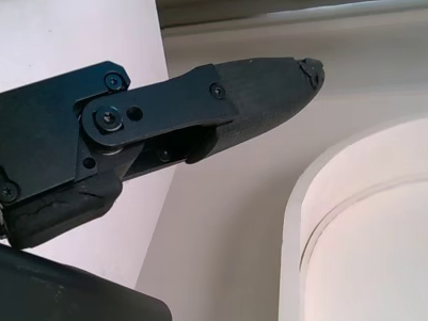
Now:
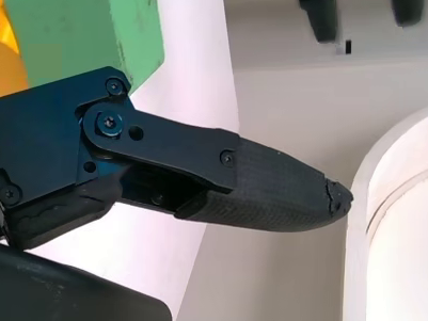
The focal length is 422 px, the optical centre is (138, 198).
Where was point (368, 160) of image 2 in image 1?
[300, 183]
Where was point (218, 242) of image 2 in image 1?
[166, 267]
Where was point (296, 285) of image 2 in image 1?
[240, 305]
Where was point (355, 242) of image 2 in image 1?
[290, 259]
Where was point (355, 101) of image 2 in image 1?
[292, 133]
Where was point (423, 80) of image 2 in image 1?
[350, 114]
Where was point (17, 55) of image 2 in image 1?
out of view
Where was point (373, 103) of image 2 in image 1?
[307, 135]
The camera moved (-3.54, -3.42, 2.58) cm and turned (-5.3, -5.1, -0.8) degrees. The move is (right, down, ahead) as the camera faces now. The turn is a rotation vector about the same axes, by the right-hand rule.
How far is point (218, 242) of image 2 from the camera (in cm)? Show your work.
Same point in image 1: (166, 267)
Lens distortion: small
Without the rotation = (166, 267) rotated by (5.3, 5.1, 0.8) degrees = (203, 229)
Parallax in x = 203 - 218 = -15 px
Pixels from centre = 203 - 138 = 65 px
Depth = (focal length · move right - pixels from centre · move ahead) / parallax = (422 · (-3.54) - 65 · 2.58) / (-15) = (-1493.88 - 167.7) / (-15) = -1661.58 / (-15) = 110.8 cm
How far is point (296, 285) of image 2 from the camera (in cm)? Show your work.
Same point in image 1: (240, 305)
Lens distortion: small
Without the rotation = (240, 305) rotated by (5.3, 5.1, 0.8) degrees = (277, 268)
Parallax in x = 277 - 296 = -19 px
Pixels from centre = 277 - 138 = 139 px
Depth = (focal length · move right - pixels from centre · move ahead) / parallax = (422 · (-3.54) - 139 · 2.58) / (-19) = (-1493.88 - 358.62) / (-19) = -1852.5 / (-19) = 97.5 cm
